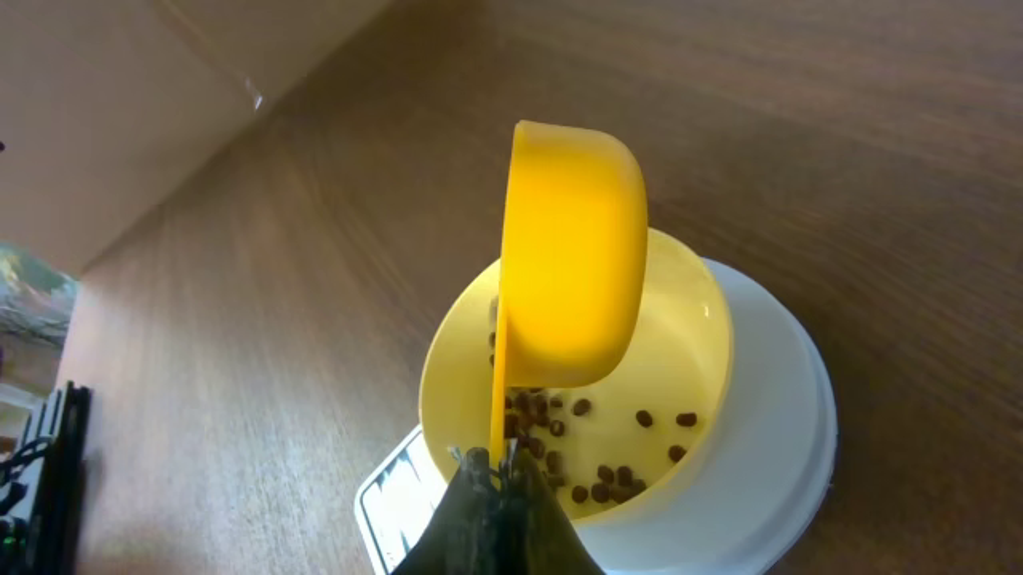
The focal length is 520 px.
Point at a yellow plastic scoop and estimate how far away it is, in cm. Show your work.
Pixel: (573, 245)
Opposite edges: (498, 290), (639, 300)
Apparent span = √((639 − 498)² + (300 − 290)²) = 141 px
Real span ≈ 3.0 cm
Distance = focal length × real span ÷ apparent span = 520 × 3.0 ÷ 141 = 11.1 cm
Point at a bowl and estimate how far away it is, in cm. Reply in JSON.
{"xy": [665, 382], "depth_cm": 20.6}
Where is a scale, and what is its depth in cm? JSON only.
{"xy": [726, 529], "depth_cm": 17.3}
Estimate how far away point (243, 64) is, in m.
0.793
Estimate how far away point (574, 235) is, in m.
0.109
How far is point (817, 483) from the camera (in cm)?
18.1
